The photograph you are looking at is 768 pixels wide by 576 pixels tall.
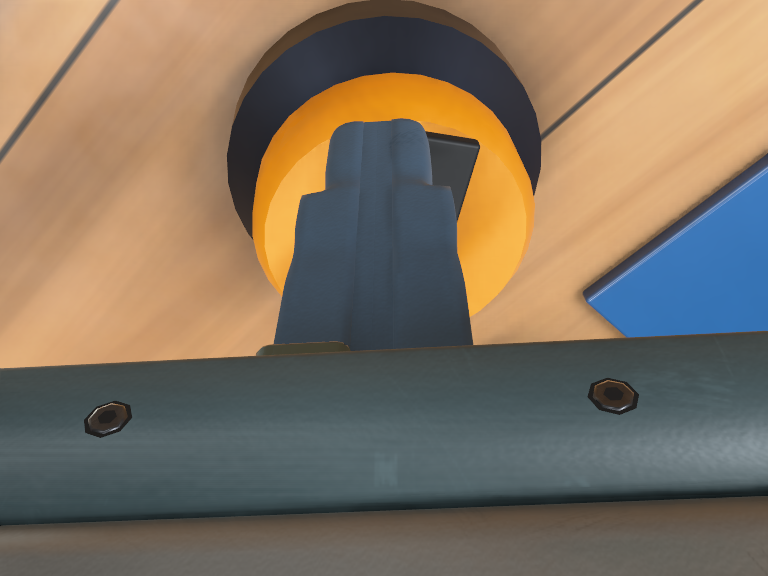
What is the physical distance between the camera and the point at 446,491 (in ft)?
0.211

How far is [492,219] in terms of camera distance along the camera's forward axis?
221 mm

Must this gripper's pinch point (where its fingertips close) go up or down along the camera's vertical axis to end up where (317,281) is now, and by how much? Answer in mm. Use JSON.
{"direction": "down", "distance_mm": 27}

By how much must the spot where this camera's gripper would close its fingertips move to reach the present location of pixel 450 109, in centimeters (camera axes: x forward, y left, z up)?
(4.2, -1.9, 2.2)

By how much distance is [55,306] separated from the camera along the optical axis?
0.303 m

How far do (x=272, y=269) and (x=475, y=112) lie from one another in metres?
0.077

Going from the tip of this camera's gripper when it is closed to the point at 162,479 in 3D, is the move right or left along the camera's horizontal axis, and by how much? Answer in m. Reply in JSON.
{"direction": "left", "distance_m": 0.020}

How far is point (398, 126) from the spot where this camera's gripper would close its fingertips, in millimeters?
13

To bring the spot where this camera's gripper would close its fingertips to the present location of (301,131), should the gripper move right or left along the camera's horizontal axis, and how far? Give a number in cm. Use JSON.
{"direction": "left", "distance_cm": 2.3}

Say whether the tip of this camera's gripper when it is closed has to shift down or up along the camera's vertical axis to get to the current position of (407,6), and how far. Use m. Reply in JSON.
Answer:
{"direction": "up", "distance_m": 0.062}

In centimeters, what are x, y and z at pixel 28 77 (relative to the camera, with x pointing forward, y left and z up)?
(24.5, 11.9, 7.0)

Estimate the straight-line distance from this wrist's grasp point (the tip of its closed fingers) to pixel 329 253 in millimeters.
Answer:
51

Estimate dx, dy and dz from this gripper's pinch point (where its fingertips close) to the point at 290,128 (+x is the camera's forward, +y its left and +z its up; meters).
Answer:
(0.052, 0.027, 0.019)

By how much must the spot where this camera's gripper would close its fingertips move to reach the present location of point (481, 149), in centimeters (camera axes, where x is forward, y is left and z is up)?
(4.5, -2.8, 1.1)

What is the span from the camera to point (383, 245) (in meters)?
0.118

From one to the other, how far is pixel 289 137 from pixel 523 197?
2.79 inches

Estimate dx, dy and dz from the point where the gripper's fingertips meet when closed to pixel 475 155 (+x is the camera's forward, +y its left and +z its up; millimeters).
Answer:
(15, -23, 4)

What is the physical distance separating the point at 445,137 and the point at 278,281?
80 millimetres

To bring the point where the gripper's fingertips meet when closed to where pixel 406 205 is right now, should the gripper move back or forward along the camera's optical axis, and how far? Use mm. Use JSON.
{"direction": "back", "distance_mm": 36}

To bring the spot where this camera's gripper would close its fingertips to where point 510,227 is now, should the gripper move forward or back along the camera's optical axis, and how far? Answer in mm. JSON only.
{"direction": "forward", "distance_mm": 62}
